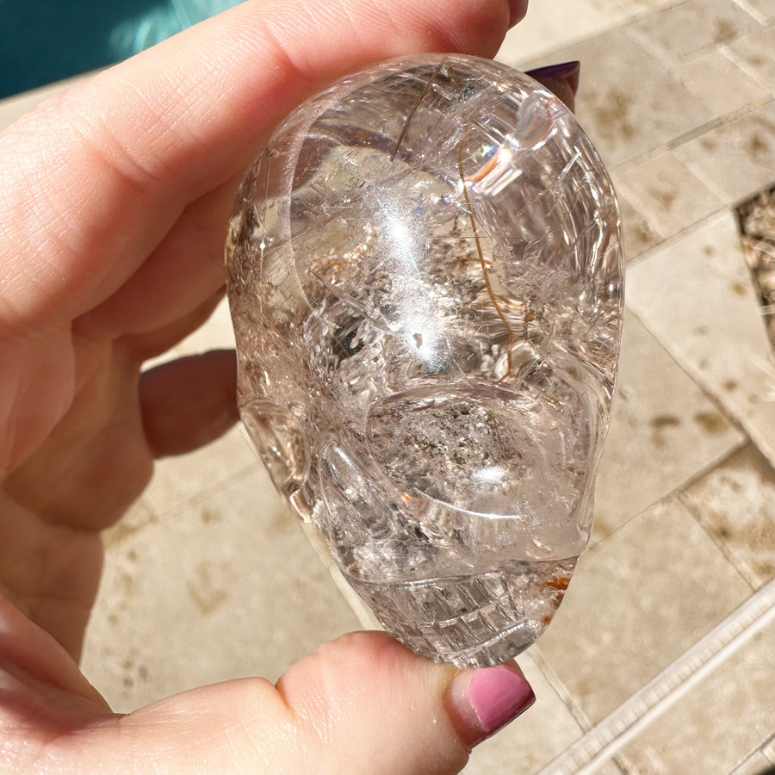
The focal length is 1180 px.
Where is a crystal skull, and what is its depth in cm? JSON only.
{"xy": [432, 344], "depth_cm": 12.7}
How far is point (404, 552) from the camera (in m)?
0.132
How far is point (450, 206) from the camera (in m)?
0.127
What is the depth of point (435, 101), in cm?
13.1
